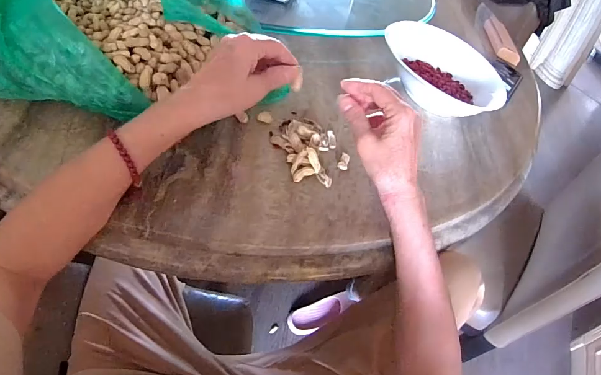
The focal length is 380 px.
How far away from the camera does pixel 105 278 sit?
1.716ft

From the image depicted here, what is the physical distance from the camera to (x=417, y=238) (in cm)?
34.7

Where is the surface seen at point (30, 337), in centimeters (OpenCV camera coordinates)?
(-41.5, 25.8, 46.4)

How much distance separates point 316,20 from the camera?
0.593m

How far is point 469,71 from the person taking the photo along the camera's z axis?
0.571 meters

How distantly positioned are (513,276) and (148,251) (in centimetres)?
79.2

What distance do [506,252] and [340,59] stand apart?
609mm

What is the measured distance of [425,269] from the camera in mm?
345

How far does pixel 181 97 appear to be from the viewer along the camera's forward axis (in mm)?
305

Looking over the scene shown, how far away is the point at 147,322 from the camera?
485 millimetres

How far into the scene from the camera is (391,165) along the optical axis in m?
0.349

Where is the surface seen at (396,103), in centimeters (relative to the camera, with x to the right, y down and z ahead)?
(9.1, -7.7, 34.4)

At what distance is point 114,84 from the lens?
0.337m

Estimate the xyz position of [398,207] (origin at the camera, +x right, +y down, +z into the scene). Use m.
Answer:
(0.092, 0.019, 0.351)
